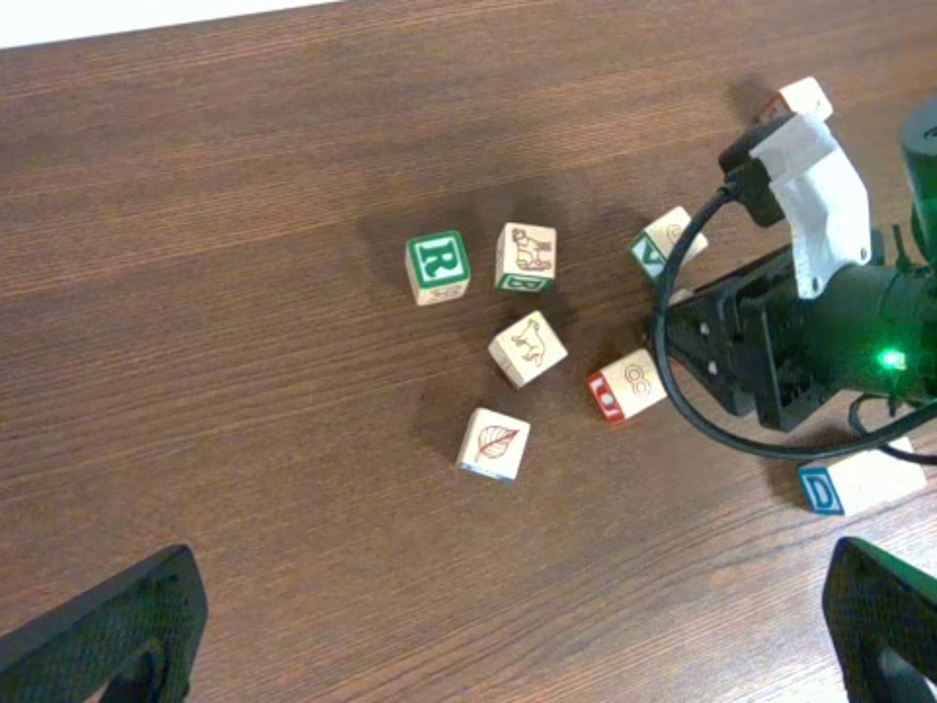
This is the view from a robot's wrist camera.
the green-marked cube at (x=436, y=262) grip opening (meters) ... 0.032
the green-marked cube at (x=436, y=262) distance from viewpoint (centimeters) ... 34.8
